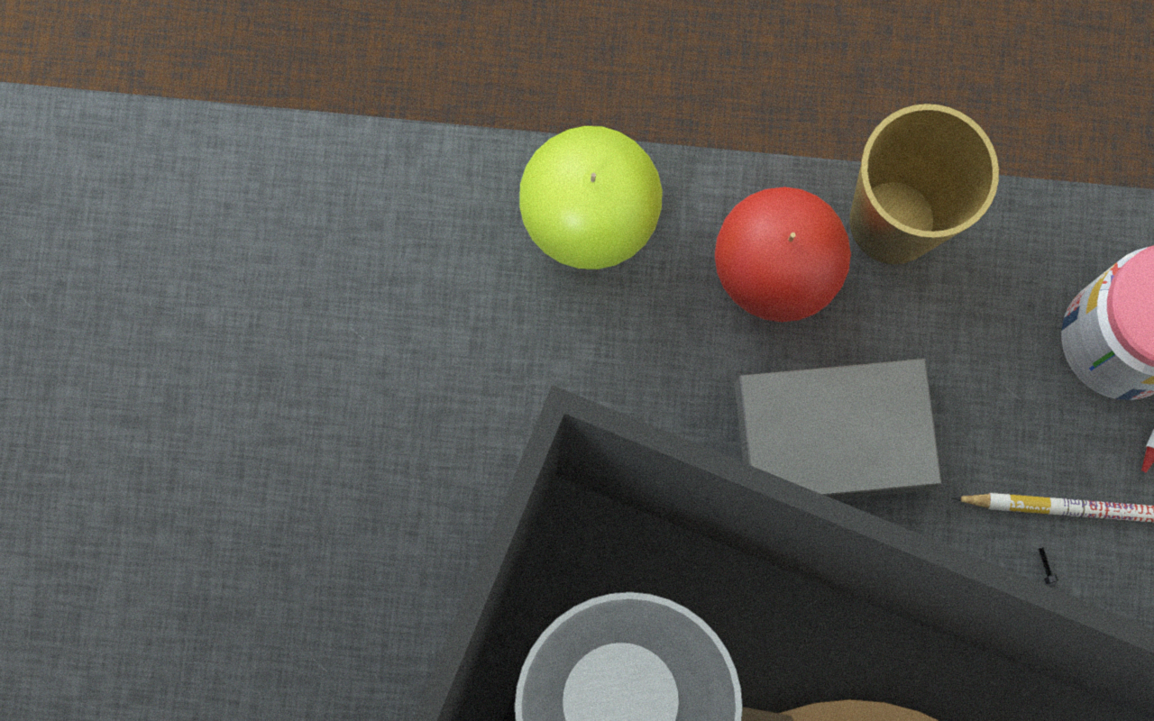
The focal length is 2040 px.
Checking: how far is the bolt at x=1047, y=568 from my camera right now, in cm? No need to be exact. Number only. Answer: 110
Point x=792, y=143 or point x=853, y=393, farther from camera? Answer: point x=792, y=143
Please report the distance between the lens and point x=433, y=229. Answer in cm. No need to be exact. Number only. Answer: 112
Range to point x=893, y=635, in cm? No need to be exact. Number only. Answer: 109
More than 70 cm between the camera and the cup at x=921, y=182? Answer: yes
